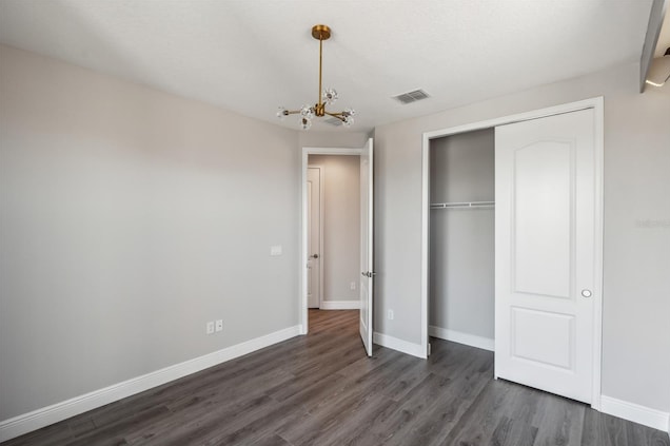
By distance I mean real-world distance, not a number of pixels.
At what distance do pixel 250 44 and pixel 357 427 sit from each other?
2796mm

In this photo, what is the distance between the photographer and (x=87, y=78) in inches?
99.6

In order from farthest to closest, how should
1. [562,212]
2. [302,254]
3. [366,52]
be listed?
1. [302,254]
2. [562,212]
3. [366,52]

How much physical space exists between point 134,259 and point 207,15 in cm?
201

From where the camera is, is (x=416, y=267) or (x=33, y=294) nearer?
(x=33, y=294)

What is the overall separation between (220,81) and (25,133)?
142cm

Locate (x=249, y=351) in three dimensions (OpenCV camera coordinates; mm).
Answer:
(-976, 1460, 3656)

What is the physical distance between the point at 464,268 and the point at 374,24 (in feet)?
9.81

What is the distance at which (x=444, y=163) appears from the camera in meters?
4.09

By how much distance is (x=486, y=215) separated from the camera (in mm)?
3783

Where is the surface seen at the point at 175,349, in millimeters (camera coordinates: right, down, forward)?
(-1514, 1199, 3054)

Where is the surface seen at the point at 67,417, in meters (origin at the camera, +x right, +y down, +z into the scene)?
(-1.99, 1.45, 2.40)

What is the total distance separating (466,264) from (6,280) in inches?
166

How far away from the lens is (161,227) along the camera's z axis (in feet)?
9.69

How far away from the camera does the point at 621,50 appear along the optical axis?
7.27 ft

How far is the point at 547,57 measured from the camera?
2325 millimetres

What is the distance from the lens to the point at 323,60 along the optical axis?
240 cm

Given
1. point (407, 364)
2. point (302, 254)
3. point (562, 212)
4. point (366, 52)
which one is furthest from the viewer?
point (302, 254)

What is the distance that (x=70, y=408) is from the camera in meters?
2.41

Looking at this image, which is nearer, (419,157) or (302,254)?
(419,157)

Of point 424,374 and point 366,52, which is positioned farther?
point 424,374

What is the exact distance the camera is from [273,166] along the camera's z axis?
12.9ft

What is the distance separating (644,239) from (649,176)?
0.46 meters
